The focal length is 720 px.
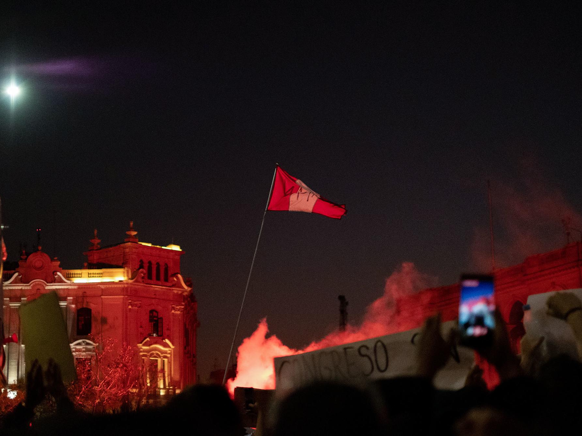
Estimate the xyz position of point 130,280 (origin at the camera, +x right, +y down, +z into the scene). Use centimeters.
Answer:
(-1284, 500, 5710)

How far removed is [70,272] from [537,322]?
187 ft

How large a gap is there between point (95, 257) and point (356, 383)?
63681mm

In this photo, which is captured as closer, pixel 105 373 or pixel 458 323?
pixel 458 323

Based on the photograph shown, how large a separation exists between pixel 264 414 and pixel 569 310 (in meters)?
1.93

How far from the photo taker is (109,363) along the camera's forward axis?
53322mm

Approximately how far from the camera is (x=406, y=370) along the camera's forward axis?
17.2 ft

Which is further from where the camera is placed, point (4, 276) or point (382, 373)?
point (4, 276)

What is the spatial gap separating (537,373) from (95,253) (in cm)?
6283

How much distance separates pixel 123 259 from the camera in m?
60.1

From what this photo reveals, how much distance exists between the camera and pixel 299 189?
62.1ft

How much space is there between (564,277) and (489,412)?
3780 cm

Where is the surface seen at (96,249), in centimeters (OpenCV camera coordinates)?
(-1725, 280, 6353)

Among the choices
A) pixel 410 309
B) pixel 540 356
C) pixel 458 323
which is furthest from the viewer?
pixel 410 309

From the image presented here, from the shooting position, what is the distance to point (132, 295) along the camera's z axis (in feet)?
187

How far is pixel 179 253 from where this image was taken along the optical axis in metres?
62.9

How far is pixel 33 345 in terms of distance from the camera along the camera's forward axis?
32.9 feet

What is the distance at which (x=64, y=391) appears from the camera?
17.4ft

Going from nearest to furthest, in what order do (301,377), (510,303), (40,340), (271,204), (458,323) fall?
(458,323) → (301,377) → (40,340) → (271,204) → (510,303)

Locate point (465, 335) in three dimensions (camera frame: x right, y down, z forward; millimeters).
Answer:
(843, 568, 3468)

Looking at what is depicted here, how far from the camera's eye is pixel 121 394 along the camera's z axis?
5029cm

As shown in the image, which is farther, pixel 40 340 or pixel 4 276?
pixel 4 276

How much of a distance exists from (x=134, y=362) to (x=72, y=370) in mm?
45620
